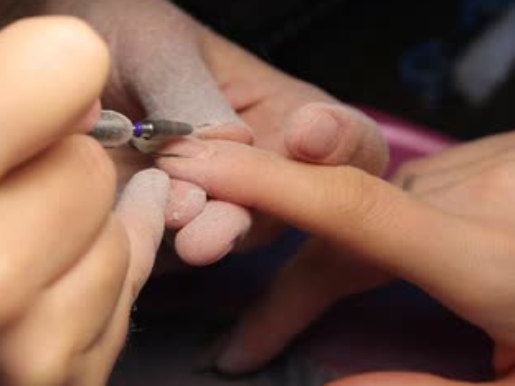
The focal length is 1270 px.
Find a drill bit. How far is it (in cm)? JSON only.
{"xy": [131, 131], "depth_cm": 31.4}
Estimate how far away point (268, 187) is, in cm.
34.1
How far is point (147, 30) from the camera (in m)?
0.391
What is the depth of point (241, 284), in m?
0.422
